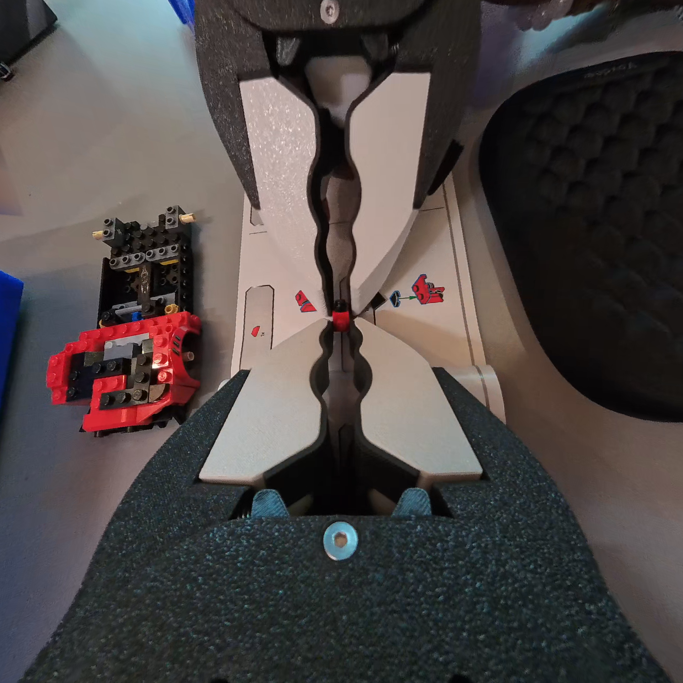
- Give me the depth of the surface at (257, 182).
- 113mm
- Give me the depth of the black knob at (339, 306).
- 140mm
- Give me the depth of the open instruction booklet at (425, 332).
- 143mm
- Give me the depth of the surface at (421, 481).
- 63mm
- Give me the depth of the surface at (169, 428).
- 151mm
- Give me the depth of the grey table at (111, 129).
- 227mm
